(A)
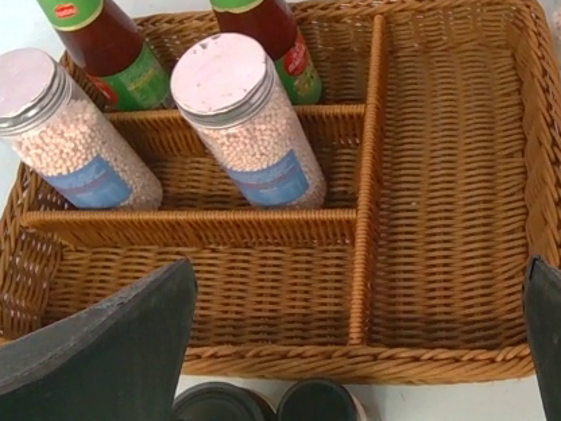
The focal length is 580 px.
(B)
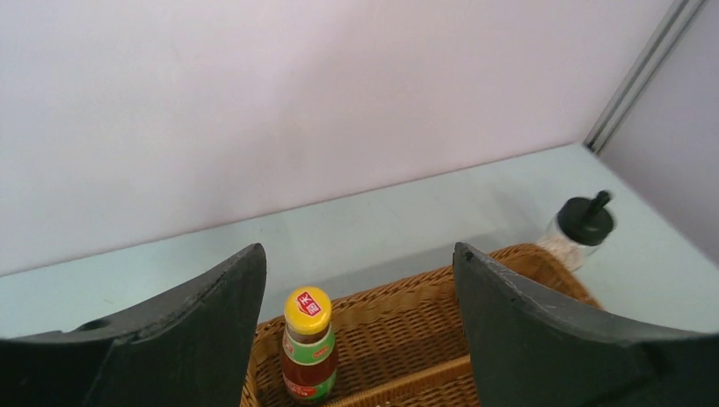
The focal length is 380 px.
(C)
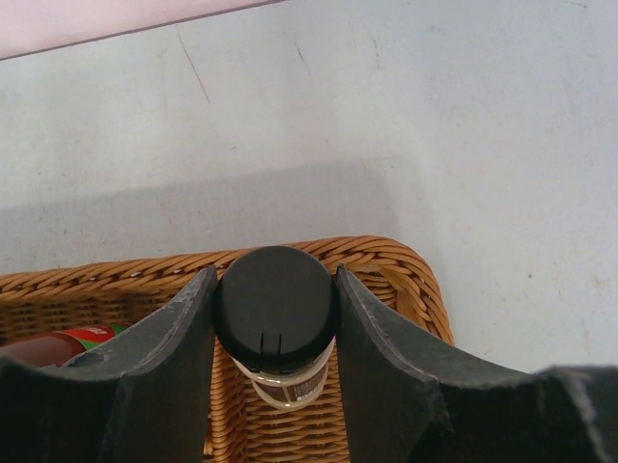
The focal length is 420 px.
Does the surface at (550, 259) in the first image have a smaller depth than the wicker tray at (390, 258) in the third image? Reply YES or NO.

NO

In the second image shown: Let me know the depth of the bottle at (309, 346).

~283 mm

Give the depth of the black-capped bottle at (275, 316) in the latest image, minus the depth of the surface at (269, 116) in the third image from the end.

-224 mm

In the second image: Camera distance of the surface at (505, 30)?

~484 mm

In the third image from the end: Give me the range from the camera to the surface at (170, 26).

~509 mm

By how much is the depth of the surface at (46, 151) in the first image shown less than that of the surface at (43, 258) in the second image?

99 mm

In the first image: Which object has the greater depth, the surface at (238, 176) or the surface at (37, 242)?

The surface at (37, 242)

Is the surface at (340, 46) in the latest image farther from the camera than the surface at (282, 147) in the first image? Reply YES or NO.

NO

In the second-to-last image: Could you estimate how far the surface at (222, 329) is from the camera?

~102 mm

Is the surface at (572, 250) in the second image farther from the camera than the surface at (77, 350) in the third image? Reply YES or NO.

YES

